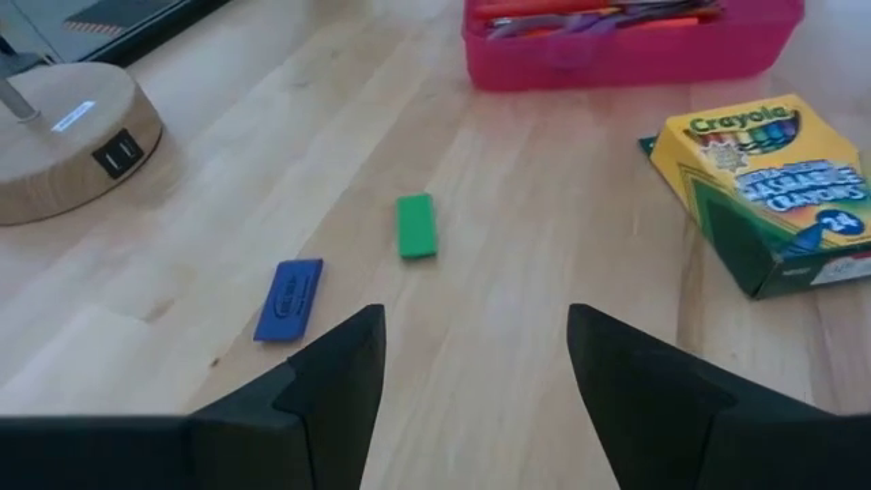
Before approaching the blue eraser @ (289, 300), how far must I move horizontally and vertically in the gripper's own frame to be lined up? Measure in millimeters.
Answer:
The gripper should go 82 millimeters to the left and 39 millimeters down.
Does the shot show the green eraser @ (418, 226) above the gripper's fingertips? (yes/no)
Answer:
Yes.
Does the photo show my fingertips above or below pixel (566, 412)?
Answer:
In the photo, the fingertips are above pixel (566, 412).
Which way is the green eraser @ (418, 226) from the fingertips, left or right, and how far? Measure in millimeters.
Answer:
21 millimeters to the left, more or less.
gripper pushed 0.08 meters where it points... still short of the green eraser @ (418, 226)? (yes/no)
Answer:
Yes.
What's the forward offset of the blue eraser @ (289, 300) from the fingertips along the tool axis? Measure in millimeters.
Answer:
It's 91 millimeters.
